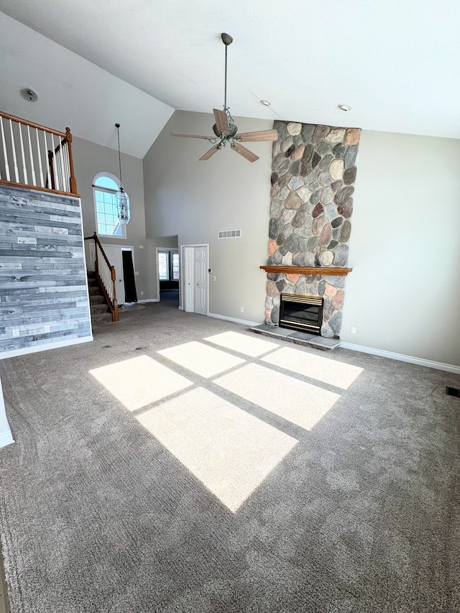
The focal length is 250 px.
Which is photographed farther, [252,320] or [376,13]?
[252,320]

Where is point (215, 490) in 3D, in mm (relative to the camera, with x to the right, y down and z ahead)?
(-98, 1282, 1776)

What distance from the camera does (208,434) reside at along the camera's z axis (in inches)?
92.4

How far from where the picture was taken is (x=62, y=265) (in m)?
4.55

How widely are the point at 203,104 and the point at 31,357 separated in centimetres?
607

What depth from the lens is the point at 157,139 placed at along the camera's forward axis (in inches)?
325

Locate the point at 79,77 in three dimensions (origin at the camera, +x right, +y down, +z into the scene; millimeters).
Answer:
(-3454, -5259, 5848)

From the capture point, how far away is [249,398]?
9.77 ft

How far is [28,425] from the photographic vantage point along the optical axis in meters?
2.48

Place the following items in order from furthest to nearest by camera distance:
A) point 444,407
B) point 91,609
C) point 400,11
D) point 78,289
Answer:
point 78,289
point 444,407
point 400,11
point 91,609

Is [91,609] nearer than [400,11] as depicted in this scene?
Yes

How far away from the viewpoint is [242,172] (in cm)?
604

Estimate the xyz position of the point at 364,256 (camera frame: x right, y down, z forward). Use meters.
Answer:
(2.34, -0.88, 4.46)

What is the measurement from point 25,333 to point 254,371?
385cm

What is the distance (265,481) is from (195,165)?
747cm

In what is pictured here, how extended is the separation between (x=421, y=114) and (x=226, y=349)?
4199mm

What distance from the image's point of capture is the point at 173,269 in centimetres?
1311

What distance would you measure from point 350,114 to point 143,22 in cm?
297

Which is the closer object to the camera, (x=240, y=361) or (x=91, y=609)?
(x=91, y=609)

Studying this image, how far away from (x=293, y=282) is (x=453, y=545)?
440cm

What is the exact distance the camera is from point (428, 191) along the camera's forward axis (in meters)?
3.78

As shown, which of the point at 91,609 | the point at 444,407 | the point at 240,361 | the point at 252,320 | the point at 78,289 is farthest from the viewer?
the point at 252,320

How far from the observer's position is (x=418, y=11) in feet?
5.90
